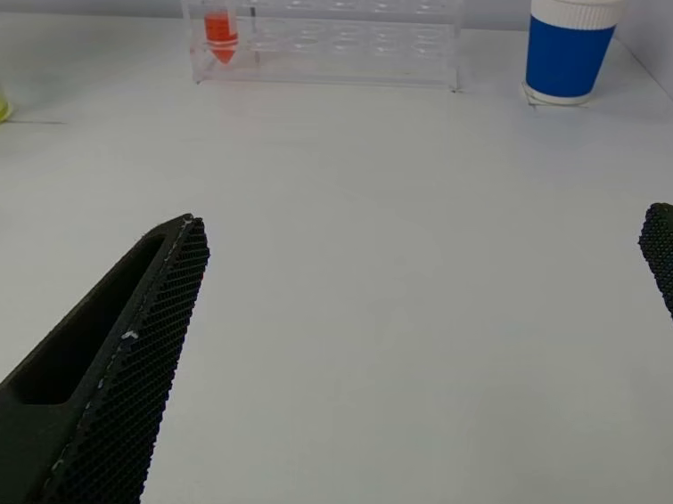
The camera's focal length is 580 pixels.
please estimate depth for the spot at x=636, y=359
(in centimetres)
27.0 cm

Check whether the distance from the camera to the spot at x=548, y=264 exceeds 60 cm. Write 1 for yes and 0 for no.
0

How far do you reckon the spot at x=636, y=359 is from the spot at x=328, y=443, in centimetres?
15.3 cm

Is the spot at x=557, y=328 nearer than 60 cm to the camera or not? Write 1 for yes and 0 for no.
1

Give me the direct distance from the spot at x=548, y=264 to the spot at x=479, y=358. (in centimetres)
8.7 cm

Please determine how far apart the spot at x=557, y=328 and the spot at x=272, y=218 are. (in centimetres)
18.0 cm

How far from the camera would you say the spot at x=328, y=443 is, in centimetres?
24.0 cm

